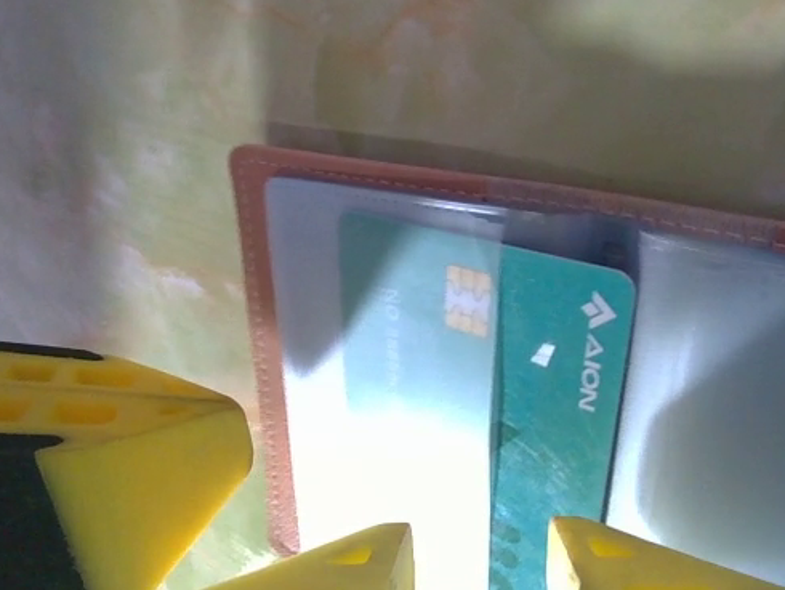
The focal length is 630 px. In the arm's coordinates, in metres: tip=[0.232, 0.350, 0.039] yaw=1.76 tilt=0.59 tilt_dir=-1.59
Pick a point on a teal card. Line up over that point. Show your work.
Teal card: at (561, 433)
Going straight down, the gripper lands at: (528, 498)
Gap right in the picture ≈ 0.006 m
Gap up in the picture ≈ 0.014 m
Picture right, in the arm's axes = (cos(yaw), sin(yaw)) = (cos(1.76), sin(1.76)) = (-0.188, 0.982)
Picture up, in the arm's axes = (-sin(yaw), cos(yaw)) = (-0.982, -0.188)
Move = gap right × picture right + gap up × picture up = 0.006 × (-0.188, 0.982) + 0.014 × (-0.982, -0.188) = (-0.015, 0.003) m
Target = tip + move = (0.232, 0.350) + (-0.015, 0.003) = (0.217, 0.353) m
Distance to move = √((-0.015)² + 0.003²) = 0.015 m
Already lined up (within 0.02 m)? 0.015 < 0.02, so yes
